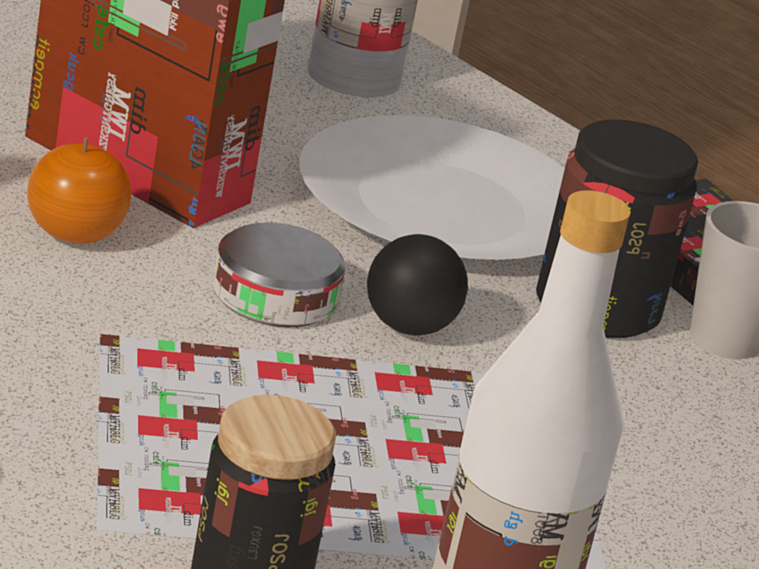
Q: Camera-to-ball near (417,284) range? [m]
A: I'd say 1.58 meters.
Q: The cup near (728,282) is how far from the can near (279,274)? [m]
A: It comes to 0.30 meters.
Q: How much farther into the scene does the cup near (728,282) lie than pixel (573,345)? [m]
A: The cup near (728,282) sits 0.46 meters further back.
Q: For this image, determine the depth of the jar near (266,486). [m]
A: 1.28 meters, roughly.
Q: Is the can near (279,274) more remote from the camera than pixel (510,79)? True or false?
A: false
